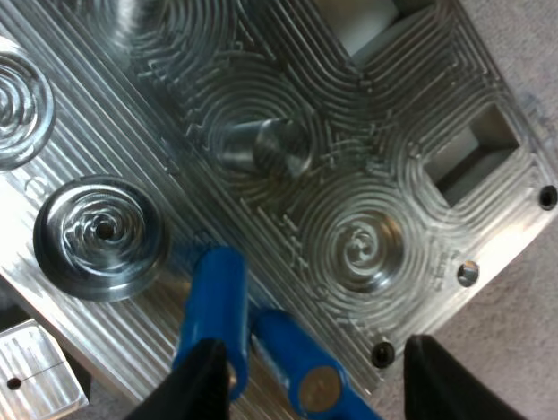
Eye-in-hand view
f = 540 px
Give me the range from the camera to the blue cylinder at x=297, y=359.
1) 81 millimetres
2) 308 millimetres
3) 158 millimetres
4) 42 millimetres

3

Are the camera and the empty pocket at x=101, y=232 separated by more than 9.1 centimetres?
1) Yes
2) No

1

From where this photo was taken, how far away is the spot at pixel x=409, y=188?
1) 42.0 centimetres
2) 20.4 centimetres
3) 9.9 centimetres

2

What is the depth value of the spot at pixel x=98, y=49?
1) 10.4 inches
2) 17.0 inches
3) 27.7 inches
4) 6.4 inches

4

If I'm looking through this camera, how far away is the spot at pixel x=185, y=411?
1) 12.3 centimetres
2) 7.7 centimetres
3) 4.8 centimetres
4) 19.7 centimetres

2

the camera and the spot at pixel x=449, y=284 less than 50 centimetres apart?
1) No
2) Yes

2

